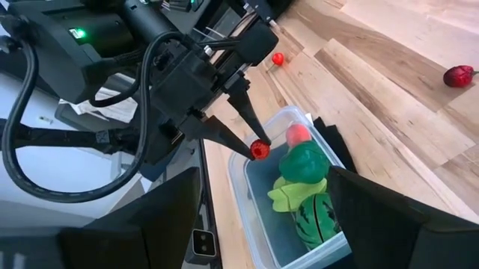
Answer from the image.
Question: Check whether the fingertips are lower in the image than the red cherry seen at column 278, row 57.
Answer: Yes.

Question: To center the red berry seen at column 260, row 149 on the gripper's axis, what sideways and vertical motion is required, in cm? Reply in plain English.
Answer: To center the red berry seen at column 260, row 149 on the tool axis, the gripper moves 1 cm right and 5 cm down.

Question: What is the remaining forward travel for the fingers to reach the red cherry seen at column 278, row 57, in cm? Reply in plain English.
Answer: The approach-axis offset between the TCP and the red cherry seen at column 278, row 57 is 42 cm.

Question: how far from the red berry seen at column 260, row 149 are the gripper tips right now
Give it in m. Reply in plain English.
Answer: Straight-line range from the fingertips to the red berry seen at column 260, row 149: 0.16 m.

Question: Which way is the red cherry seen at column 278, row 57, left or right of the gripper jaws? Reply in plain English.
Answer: Relative to the end effector, the red cherry seen at column 278, row 57 falls on the right.

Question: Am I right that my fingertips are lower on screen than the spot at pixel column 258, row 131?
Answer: Yes.

